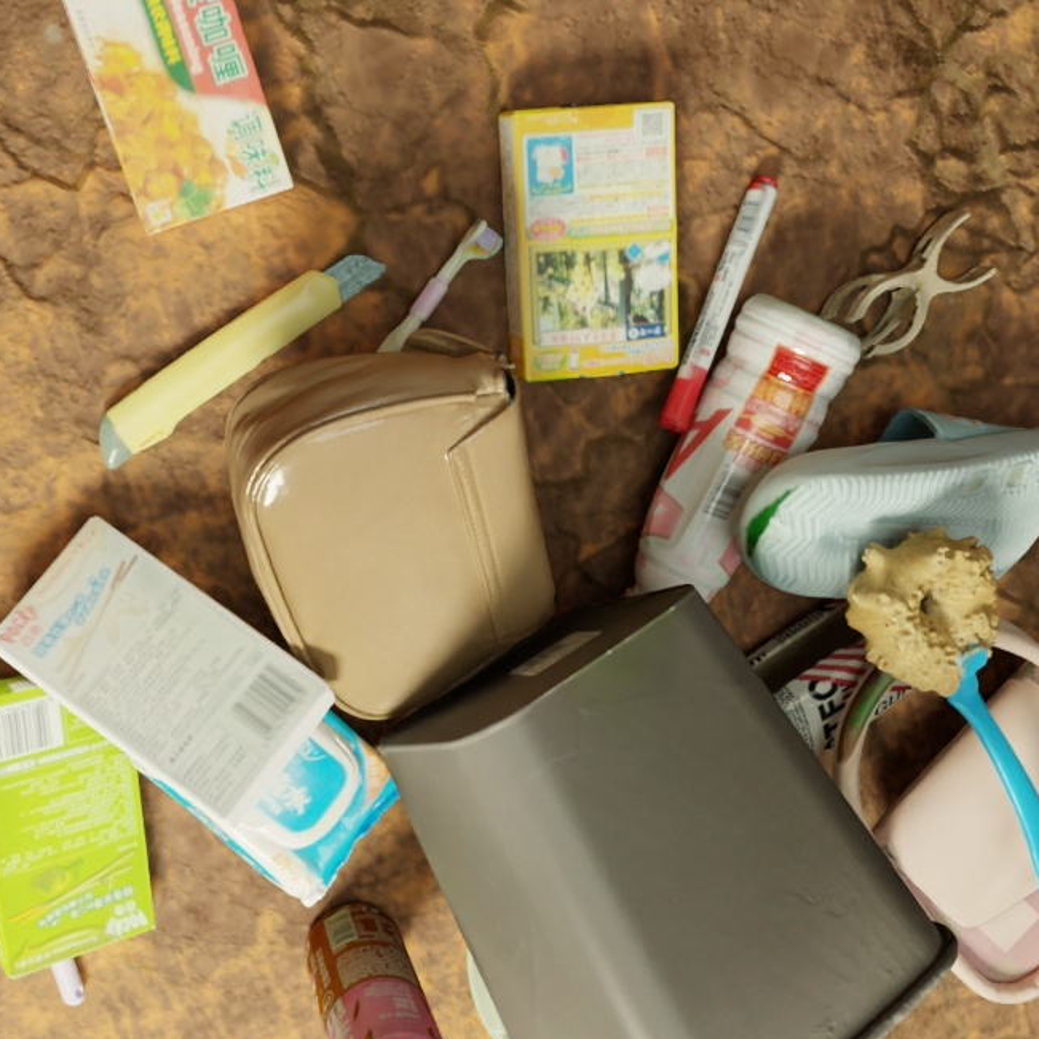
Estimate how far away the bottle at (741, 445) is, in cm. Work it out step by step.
Edges: (789, 303), (653, 591)
Actual size parallel to the image plane ≈ 17.4 cm
Size in the image = √((789 − 653)² + (591 − 303)²) = 318 px
Focal length ≈ 1460 px
Distance from the camera = focal length × actual size / size in the image = 1460 × 17.4 / 318 = 79.9 cm
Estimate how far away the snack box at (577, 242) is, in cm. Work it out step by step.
Edges: (590, 105), (602, 377)
Actual size parallel to the image plane ≈ 14.3 cm
Size in the image = √((602 − 590)² + (377 − 105)²) = 272 px
Distance from the camera = focal length × actual size / size in the image = 1460 × 14.3 / 272 = 76.8 cm
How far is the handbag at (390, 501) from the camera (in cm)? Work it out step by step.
Edges: (321, 358), (417, 710)
Actual size parallel to the image plane ≈ 18.2 cm
Size in the image = √((417 − 321)² + (710 − 358)²) = 365 px
Distance from the camera = focal length × actual size / size in the image = 1460 × 18.2 / 365 = 72.8 cm
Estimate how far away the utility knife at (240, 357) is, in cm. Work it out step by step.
Edges: (100, 451), (362, 255)
Actual size parallel to the image plane ≈ 16.8 cm
Size in the image = √((362 − 100)² + (451 − 255)²) = 327 px
Distance from the camera = focal length × actual size / size in the image = 1460 × 16.8 / 327 = 75.0 cm
